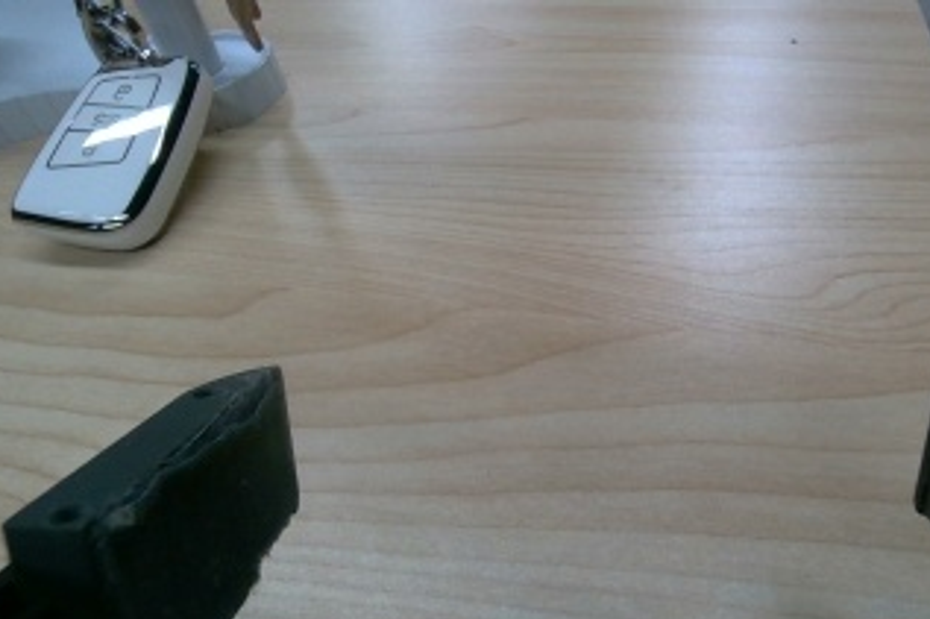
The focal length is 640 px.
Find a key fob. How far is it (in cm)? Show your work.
Pixel: (104, 183)
Edge pixels: (62, 121), (180, 180)
Apparent size = √((180 - 62)² + (180 - 121)²) = 132 px
Physical size ≈ 3.9 cm
Distance = focal length · physical size / apparent size = 640 · 3.9 / 132 = 18.9 cm
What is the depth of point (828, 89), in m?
0.233
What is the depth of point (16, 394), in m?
0.159
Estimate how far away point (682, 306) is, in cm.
16.5
